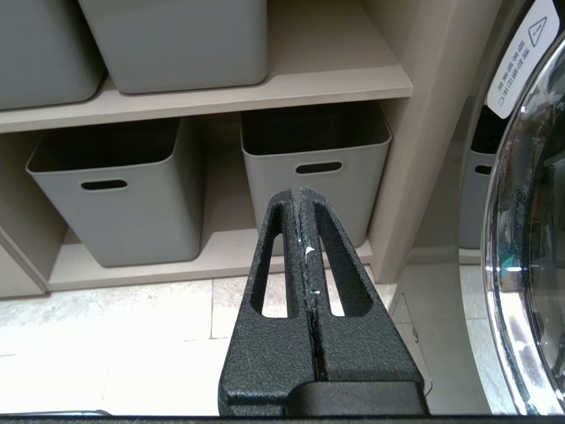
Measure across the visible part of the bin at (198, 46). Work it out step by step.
True span: about 22.3 cm
Endpoints: (99, 46), (266, 46)
Span in the image = 266 - 99 = 167 px
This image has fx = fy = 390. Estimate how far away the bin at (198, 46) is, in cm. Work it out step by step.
Depth = focal length * true span / span in the image = 390 * 22.3 / 167 = 52.1 cm
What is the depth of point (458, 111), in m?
0.51
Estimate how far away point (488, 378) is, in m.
0.40
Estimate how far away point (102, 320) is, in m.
0.81
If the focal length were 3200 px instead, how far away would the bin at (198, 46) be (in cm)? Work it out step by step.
Depth = focal length * true span / span in the image = 3200 * 22.3 / 167 = 427.3 cm
